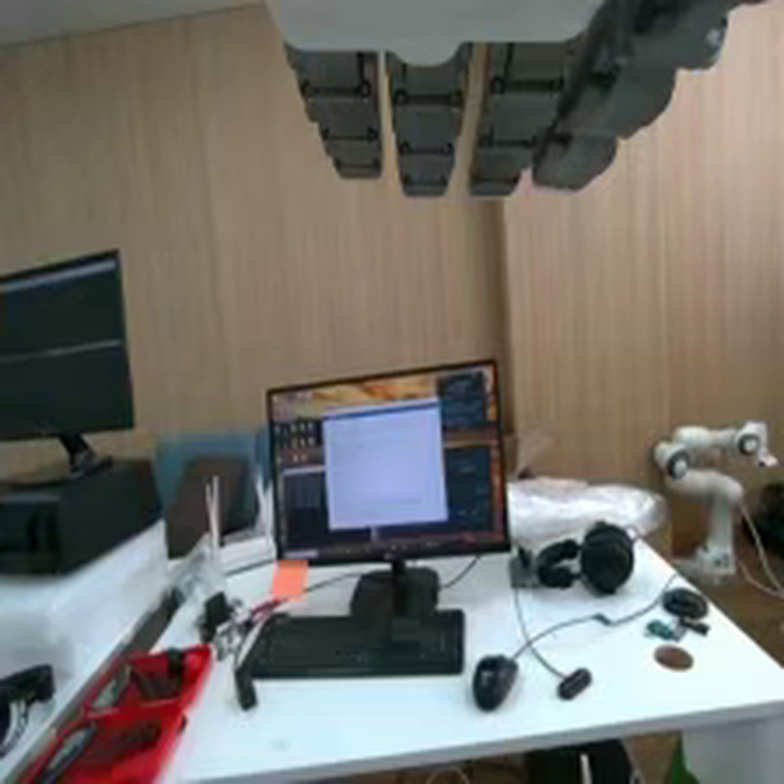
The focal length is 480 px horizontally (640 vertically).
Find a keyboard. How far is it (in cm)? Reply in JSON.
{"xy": [341, 645], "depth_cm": 94.9}
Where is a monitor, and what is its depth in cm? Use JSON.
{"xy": [400, 467], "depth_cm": 107.4}
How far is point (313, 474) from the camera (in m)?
1.105
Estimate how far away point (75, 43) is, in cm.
253.0
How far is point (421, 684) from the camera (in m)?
0.844
